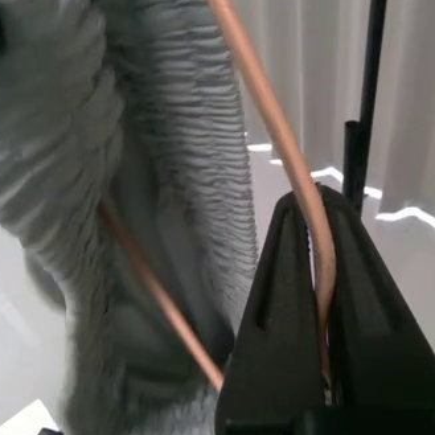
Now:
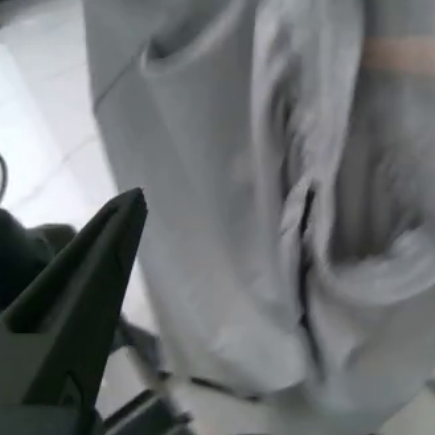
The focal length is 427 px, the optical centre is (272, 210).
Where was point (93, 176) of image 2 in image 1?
out of view
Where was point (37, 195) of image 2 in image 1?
out of view
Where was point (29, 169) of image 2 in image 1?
out of view
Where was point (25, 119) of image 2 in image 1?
out of view
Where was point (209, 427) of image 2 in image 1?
out of view
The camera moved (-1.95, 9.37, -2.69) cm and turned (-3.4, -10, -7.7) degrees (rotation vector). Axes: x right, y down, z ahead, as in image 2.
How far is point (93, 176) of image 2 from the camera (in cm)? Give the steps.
In image 1: out of view, so can't triangulate
Estimated depth ≈ 164.8 cm
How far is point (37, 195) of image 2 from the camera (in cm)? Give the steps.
In image 1: out of view, so can't triangulate
Estimated depth ≈ 159.0 cm
